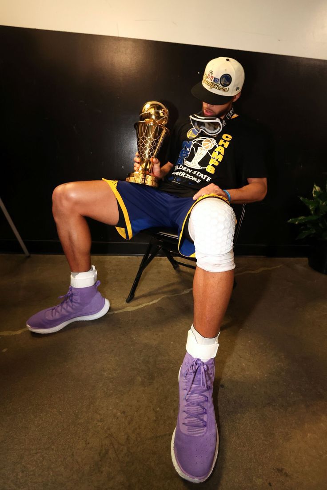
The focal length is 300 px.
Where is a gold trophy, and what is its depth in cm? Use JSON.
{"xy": [149, 140], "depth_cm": 123.5}
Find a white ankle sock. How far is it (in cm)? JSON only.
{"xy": [201, 345], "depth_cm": 92.6}
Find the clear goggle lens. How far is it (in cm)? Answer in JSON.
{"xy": [206, 124], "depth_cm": 130.9}
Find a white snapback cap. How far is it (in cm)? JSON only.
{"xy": [220, 81], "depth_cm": 121.9}
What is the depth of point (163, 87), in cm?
179.4
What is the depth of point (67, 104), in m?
1.775
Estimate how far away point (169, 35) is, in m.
1.713
